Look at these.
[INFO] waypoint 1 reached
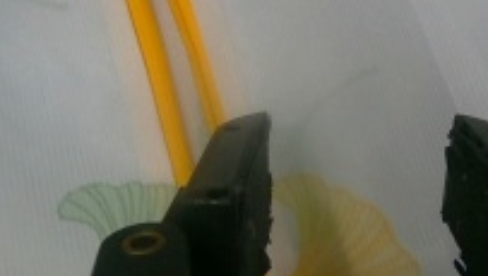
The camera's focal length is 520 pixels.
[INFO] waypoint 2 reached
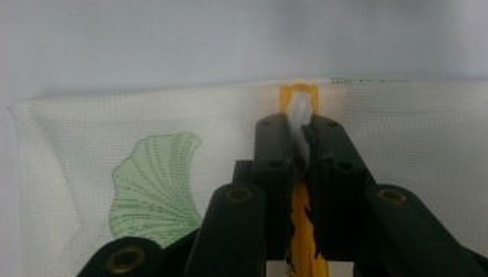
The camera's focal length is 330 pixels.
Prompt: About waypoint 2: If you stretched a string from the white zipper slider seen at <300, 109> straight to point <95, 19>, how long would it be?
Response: About 7.6cm, straight-line.

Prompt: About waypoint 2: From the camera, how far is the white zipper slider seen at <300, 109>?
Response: Close to 9.9cm.

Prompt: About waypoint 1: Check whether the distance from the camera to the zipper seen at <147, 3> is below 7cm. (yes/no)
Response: No.

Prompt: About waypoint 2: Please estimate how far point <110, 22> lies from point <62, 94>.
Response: Best guess: 3.0cm.

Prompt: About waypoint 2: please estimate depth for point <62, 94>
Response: Depth: 11.5cm.

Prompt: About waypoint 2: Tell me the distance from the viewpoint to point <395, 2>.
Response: 11.1cm or so.

